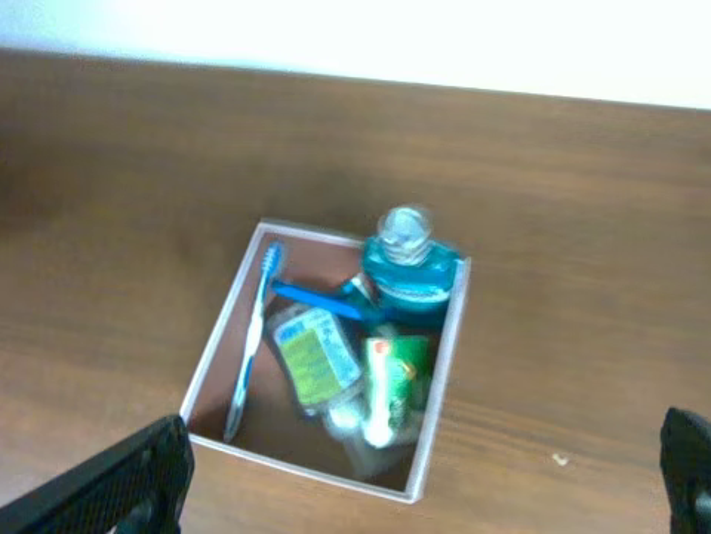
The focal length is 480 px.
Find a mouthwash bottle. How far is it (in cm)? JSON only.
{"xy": [409, 264], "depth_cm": 35.5}
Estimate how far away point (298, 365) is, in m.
0.43
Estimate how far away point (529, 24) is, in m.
0.52
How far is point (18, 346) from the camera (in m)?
0.52
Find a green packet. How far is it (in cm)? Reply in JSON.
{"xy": [397, 355], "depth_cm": 41.1}
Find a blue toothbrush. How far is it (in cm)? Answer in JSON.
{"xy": [271, 261], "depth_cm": 44.9}
